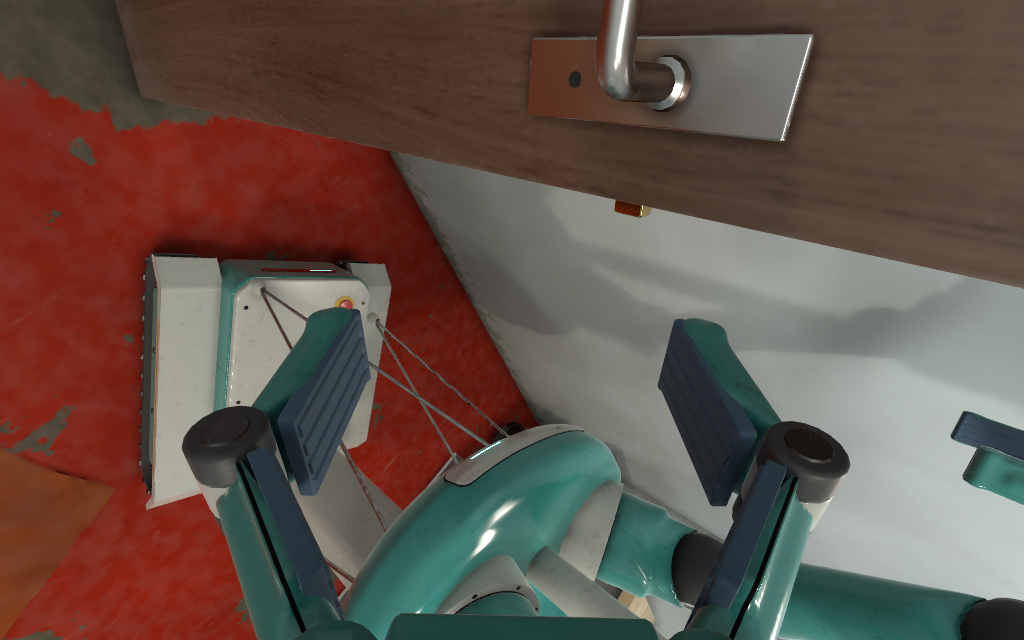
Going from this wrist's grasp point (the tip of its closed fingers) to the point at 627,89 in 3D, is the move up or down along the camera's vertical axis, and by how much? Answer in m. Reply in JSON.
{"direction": "up", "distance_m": 0.108}

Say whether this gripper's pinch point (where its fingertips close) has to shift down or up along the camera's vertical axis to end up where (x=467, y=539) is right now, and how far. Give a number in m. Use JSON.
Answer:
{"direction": "down", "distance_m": 0.226}

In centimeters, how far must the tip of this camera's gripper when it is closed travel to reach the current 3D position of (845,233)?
16.9

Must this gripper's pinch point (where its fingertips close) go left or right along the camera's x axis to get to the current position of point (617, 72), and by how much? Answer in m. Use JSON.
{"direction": "right", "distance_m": 0.042}

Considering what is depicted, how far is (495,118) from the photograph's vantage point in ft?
1.05

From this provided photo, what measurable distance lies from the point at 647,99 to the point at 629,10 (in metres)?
0.04

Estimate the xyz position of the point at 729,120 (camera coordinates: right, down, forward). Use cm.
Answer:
(10.1, -9.3, 22.1)

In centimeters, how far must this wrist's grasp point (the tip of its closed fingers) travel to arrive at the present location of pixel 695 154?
16.8

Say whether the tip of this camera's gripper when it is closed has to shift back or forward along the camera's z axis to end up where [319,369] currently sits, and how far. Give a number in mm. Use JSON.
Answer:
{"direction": "back", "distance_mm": 27}

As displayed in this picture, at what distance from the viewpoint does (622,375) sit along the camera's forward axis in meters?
1.38

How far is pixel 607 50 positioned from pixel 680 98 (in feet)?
0.19

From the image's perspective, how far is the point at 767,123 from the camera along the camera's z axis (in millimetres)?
211

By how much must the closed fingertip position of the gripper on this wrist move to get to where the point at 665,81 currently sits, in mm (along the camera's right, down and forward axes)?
(69, -120, 82)

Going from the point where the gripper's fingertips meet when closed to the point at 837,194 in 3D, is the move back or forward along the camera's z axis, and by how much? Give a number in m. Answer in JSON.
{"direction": "forward", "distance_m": 0.070}

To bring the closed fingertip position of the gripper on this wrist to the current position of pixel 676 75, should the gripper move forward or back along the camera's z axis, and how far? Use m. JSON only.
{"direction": "forward", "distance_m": 0.088}

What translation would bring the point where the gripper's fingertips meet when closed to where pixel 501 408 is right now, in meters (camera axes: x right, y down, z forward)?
(-0.048, 0.385, 1.982)

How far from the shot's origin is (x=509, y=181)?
1026mm

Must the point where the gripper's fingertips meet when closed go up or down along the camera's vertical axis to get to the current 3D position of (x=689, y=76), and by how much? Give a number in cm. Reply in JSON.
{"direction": "up", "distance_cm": 12.6}

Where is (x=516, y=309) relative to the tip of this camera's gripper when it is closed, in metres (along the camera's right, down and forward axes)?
(0.013, -0.044, 1.380)
